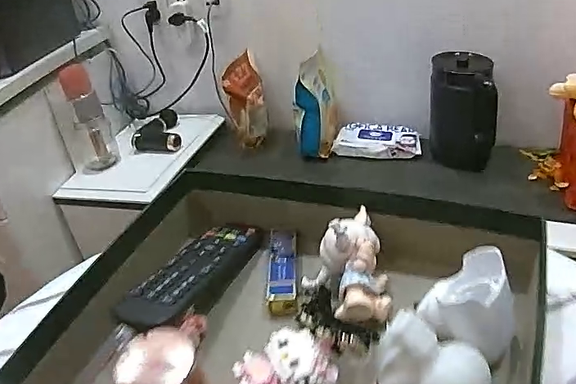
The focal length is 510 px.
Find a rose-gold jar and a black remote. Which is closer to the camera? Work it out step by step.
Rose-gold jar: pixel (157, 373), depth ≈ 25.3 cm
Black remote: pixel (198, 273), depth ≈ 33.7 cm
Compare the depths: 25.3 < 33.7
Closer to the camera: rose-gold jar
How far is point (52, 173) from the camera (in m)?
1.128
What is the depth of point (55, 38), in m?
1.092
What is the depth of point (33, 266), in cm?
110.7
